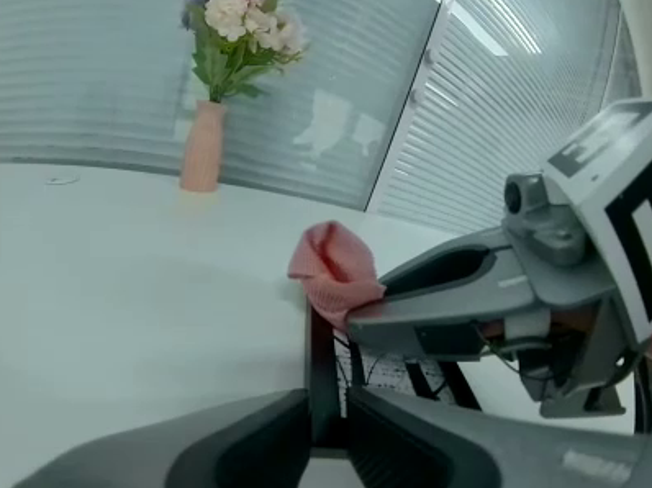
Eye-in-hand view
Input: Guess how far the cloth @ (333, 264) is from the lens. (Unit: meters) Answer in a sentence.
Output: Relative to the camera, the cloth @ (333, 264) sits at a depth of 0.147 m.
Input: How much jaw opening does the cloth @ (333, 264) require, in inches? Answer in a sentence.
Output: The breadth of the cloth @ (333, 264) is about 2.2 in.
